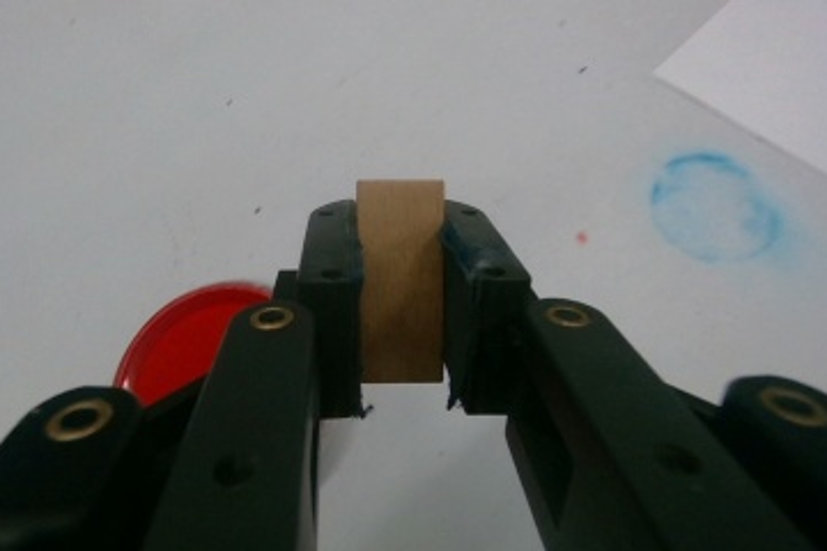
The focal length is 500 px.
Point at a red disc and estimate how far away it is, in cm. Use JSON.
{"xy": [168, 357], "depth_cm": 17.8}
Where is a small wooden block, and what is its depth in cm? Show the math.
Position in the image: (398, 205)
Edge pixels: (399, 182), (399, 382)
Apparent size = 382 − 182 = 200 px
Physical size ≈ 4.0 cm
Distance from the camera = focal length × physical size ÷ apparent size = 500 × 4.0 ÷ 200 = 10.0 cm
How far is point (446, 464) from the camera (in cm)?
16.6
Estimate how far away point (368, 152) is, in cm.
21.8
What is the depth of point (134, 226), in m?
0.216
